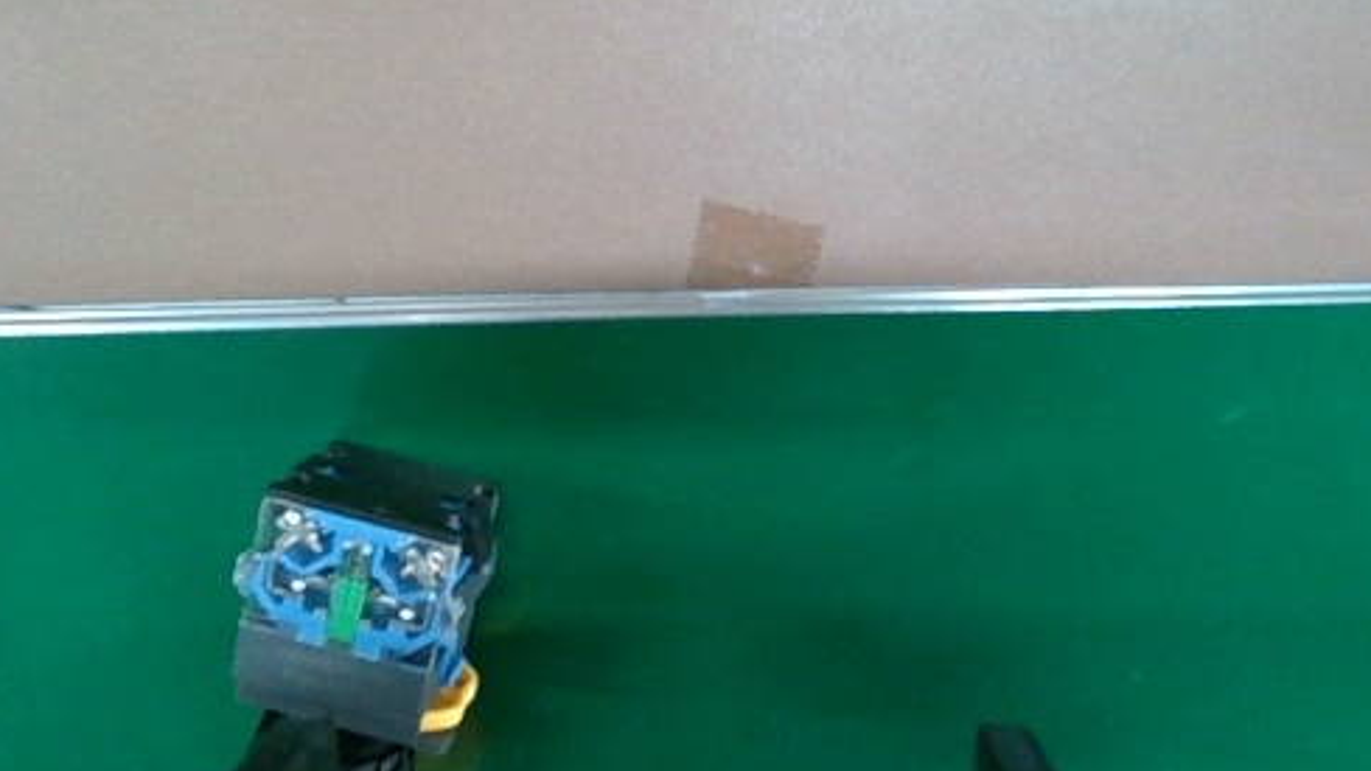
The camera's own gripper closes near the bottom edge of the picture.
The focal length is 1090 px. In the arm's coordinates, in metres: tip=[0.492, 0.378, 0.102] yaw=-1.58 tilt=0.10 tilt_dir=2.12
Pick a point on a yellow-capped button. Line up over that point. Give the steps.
Yellow-capped button: at (354, 646)
Going straight down, the gripper lands at: (695, 644)
Gap right in the image ~ -0.050 m
Gap up in the image ~ 0.013 m
Image right, in the arm's axes = (cos(yaw), sin(yaw)) = (cos(-1.58), sin(-1.58)) = (-0.009, -1.000)
Image up, in the arm's axes = (-sin(yaw), cos(yaw)) = (1.000, -0.009)
Move = gap right * image right + gap up * image up = -0.050 * (-0.009, -1.000) + 0.013 * (1.000, -0.009) = (0.013, 0.050) m
New position = tip + move = (0.492, 0.378) + (0.013, 0.050) = (0.505, 0.428) m
Distance to move = sqrt(0.013**2 + 0.050**2) = 0.052 m
Lined up before the move (within 0.02 m)? 0.052 >= 0.02, so no
